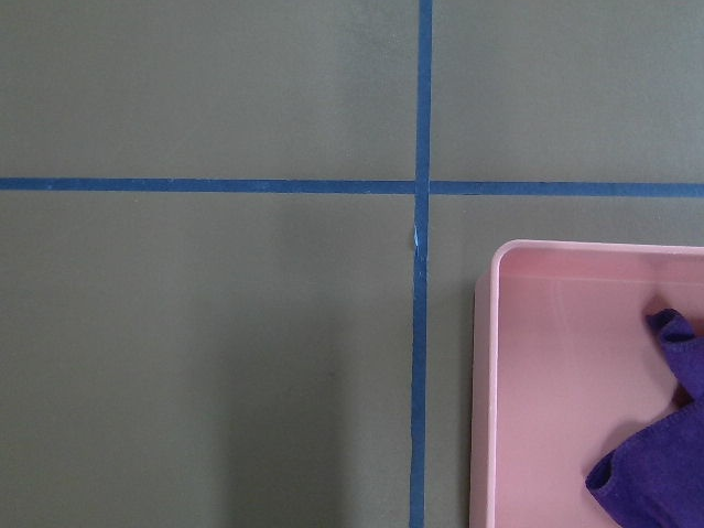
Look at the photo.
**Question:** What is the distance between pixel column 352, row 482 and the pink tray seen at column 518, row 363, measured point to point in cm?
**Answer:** Approximately 14.6cm

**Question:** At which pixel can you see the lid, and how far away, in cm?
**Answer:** Not in this picture

